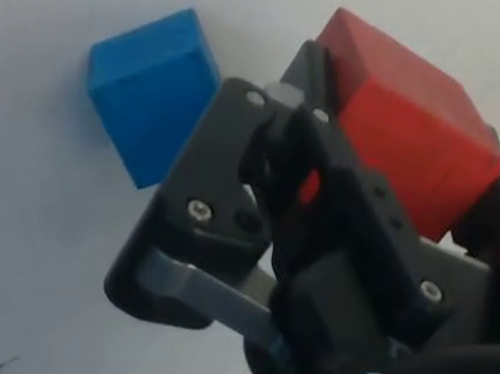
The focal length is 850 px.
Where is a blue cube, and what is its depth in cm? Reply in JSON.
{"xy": [152, 75], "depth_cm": 33.8}
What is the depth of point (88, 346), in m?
0.466
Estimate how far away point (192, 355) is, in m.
0.480
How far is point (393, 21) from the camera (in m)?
0.394
